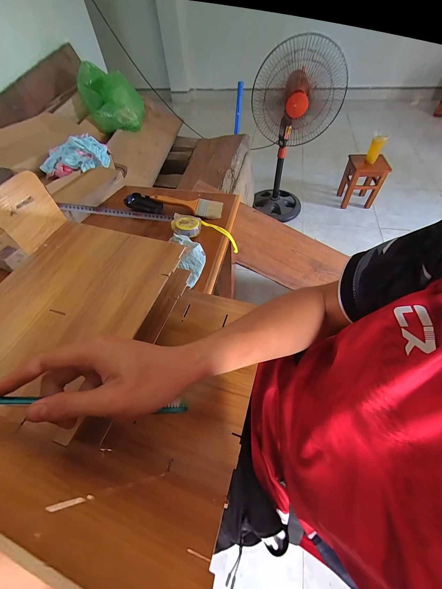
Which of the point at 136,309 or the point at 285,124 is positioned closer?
the point at 136,309

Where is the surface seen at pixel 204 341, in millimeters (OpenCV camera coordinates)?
(-17, 50, 249)

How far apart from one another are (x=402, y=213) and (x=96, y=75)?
5.959 ft

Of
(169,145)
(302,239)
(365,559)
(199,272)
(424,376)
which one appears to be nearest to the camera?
(424,376)

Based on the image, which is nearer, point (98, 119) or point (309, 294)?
point (309, 294)

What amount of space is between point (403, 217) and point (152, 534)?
1816 mm

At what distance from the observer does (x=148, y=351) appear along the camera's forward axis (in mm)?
214

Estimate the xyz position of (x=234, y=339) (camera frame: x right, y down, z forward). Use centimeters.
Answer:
(1.5, 5.1, 26.5)

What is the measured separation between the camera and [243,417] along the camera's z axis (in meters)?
0.337

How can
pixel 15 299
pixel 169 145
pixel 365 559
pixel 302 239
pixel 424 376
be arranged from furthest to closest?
pixel 169 145 > pixel 302 239 > pixel 15 299 > pixel 365 559 > pixel 424 376

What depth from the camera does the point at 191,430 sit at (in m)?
0.330

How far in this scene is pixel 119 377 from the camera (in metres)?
0.192

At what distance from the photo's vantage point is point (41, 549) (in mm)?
80

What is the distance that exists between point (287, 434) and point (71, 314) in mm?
330

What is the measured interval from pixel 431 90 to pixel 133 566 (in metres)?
2.569

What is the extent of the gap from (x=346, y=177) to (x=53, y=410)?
1.747 m

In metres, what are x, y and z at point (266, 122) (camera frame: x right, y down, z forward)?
(0.214, -0.819, 1.124)

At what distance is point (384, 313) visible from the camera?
0.228 meters

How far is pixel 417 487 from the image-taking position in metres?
0.185

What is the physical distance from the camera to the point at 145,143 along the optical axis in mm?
1261

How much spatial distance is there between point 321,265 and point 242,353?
0.898m

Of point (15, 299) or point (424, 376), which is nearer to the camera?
point (424, 376)

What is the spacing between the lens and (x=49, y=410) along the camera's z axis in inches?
7.12
